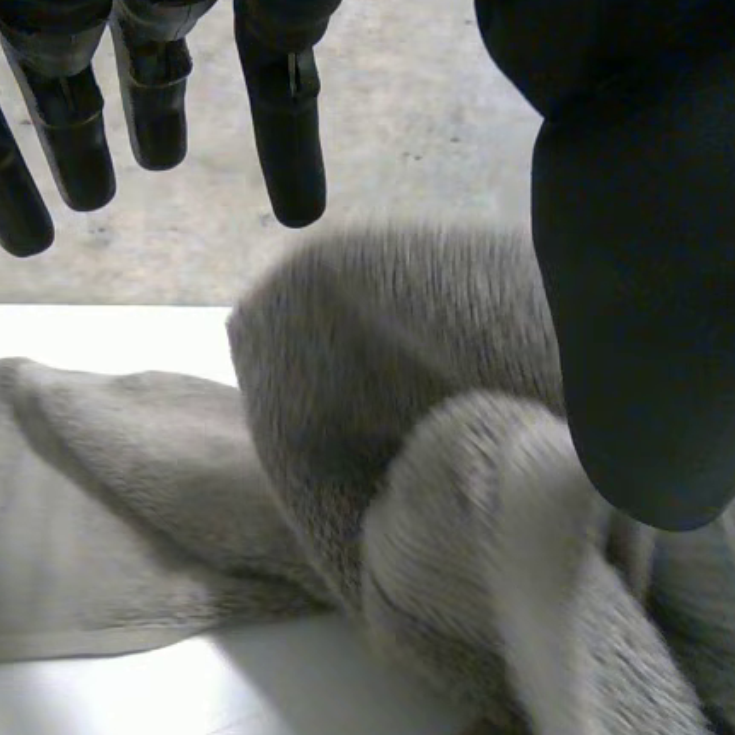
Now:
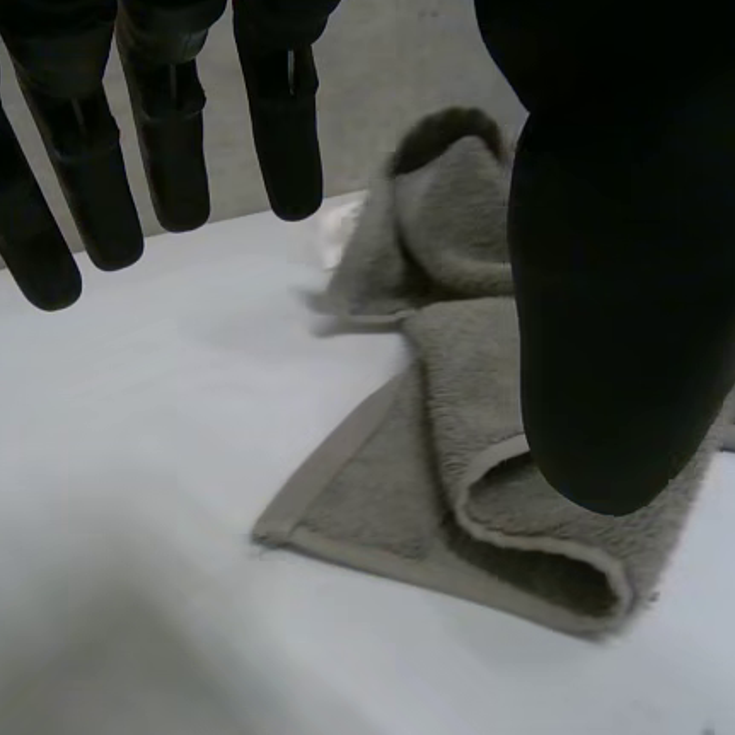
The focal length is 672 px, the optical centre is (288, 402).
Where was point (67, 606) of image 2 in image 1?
out of view
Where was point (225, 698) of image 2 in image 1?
out of view
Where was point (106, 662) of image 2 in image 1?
out of view
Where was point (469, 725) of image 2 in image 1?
out of view
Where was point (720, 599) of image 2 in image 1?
out of view
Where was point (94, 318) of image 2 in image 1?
out of view
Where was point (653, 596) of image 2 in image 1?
out of view
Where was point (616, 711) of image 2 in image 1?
out of view
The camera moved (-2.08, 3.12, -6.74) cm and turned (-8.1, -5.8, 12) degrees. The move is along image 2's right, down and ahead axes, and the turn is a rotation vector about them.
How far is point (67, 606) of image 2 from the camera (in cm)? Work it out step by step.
In image 1: out of view, so can't triangulate
Depth by eye ≈ 22.9 cm
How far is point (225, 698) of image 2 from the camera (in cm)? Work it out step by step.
In image 1: out of view, so can't triangulate
Depth by eye ≈ 19.0 cm
